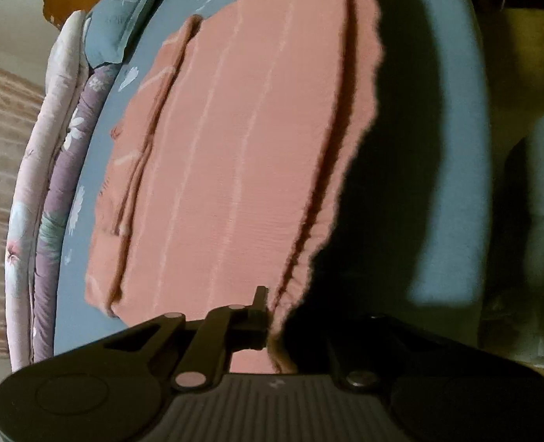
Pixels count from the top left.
### Say which is nearer to the lens: the surface at column 349, row 429 or the rolled floral quilt near column 44, row 179.
The surface at column 349, row 429

### Verify: the surface at column 170, row 145 has smaller depth from the camera than the surface at column 160, row 306.
No

### The blue pillow near column 123, row 20 vs the blue bed sheet near column 74, row 277: is the first one farther from the camera?
Yes

### Along the optical axis, what's the offset from the surface at column 424, row 228 to the surface at column 74, row 297?
~418mm

### Find the depth of the surface at column 163, row 95.
~374mm

